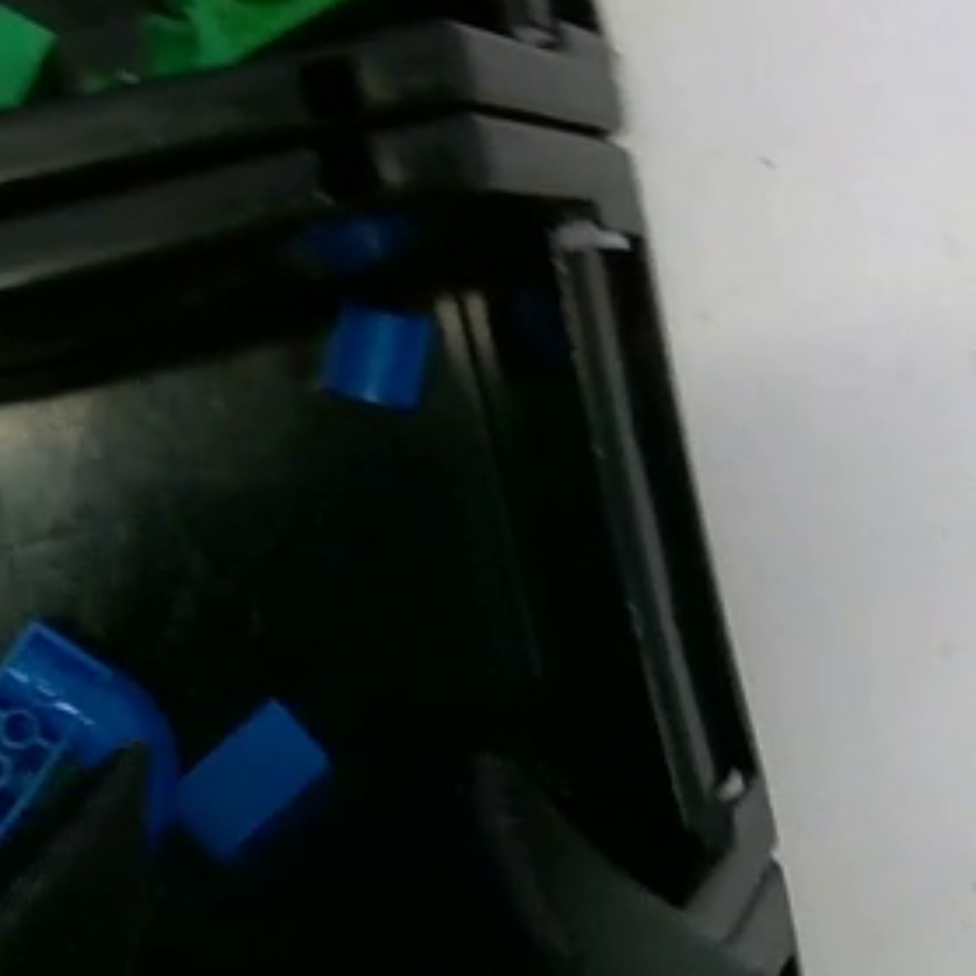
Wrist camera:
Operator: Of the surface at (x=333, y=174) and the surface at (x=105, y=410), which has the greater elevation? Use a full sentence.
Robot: Of the surface at (x=333, y=174) and the surface at (x=105, y=410), the surface at (x=333, y=174) is higher.
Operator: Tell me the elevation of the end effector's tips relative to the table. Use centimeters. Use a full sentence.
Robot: The fingertips are 9.8 cm off the table.
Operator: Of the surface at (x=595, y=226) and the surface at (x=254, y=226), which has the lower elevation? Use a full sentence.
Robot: The one that's lower is the surface at (x=595, y=226).
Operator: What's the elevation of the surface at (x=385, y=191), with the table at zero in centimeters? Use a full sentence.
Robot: The surface at (x=385, y=191) is 7.7 cm above the table.
